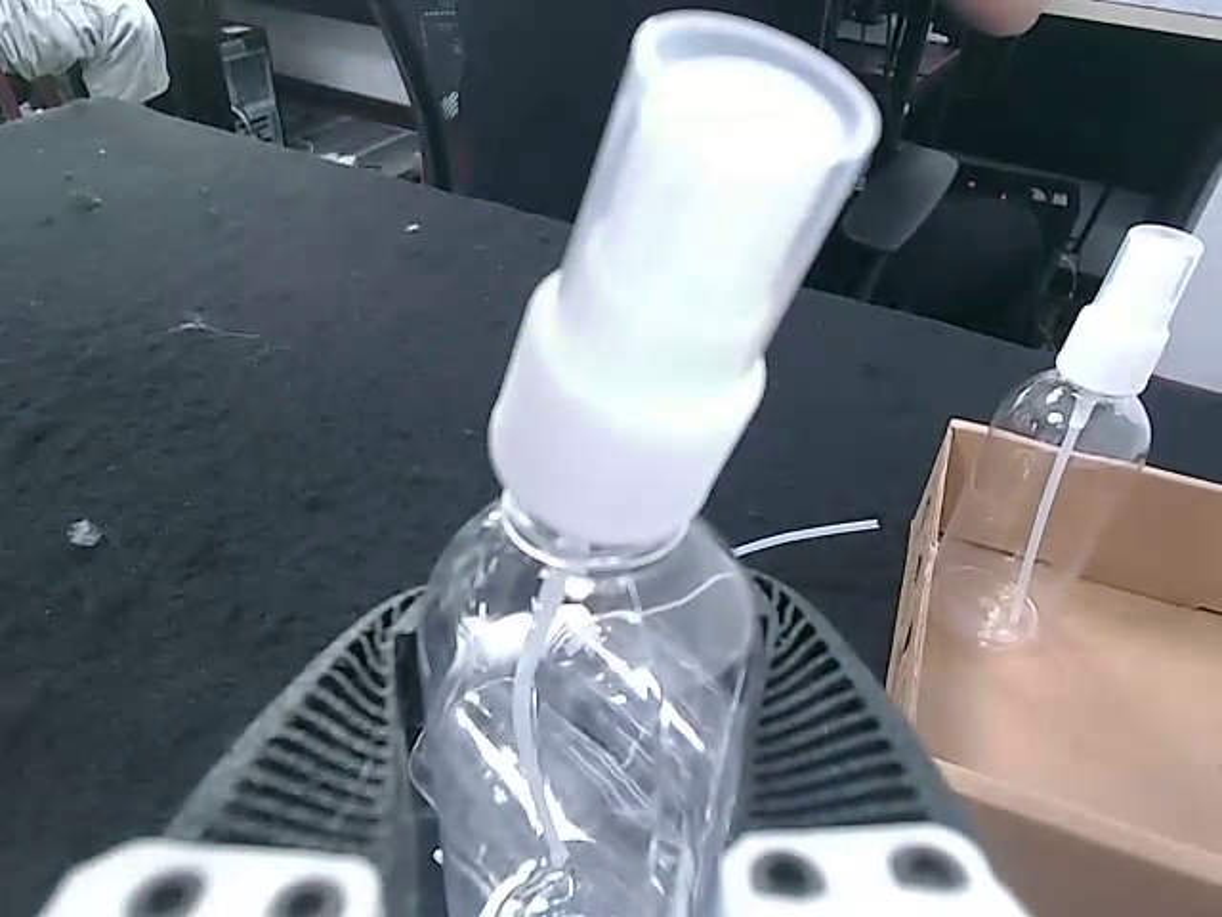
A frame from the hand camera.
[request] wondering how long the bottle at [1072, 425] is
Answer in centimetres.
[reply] roughly 15.0 centimetres
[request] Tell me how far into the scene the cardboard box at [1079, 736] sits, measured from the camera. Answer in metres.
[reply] roughly 0.287 metres
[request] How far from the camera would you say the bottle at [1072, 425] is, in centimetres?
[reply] roughly 28.2 centimetres
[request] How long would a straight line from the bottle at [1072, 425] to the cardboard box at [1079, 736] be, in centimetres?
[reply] roughly 10.3 centimetres
